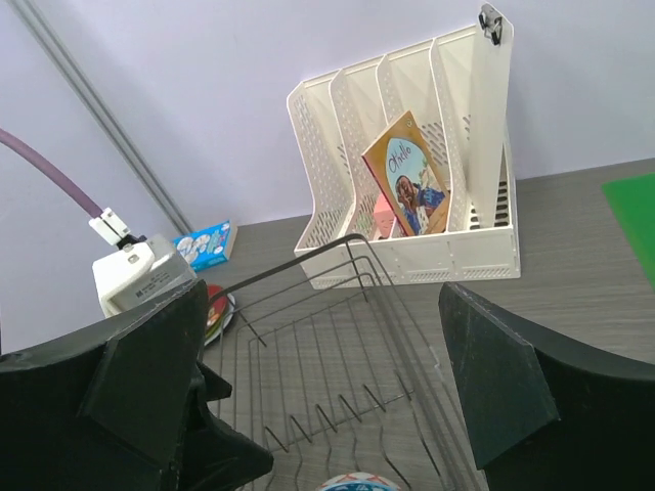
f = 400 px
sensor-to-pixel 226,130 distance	833 mm
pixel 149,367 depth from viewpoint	103 mm
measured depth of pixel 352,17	627 mm
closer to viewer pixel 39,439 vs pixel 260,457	pixel 39,439
